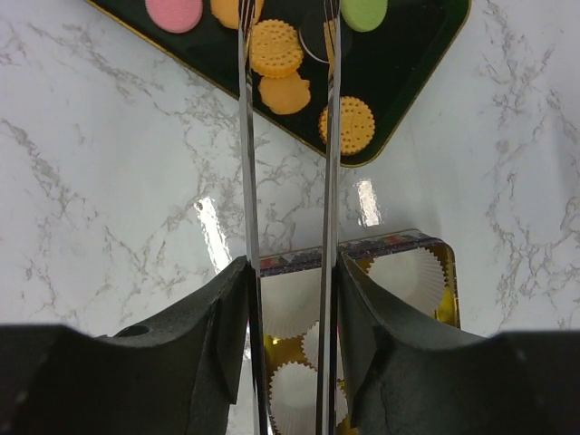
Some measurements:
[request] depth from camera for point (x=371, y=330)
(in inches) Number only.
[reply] 3.0
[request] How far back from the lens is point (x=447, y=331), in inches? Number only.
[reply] 2.8
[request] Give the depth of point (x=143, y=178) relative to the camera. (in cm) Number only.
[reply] 31.2
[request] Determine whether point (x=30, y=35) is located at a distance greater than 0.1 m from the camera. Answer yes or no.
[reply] yes
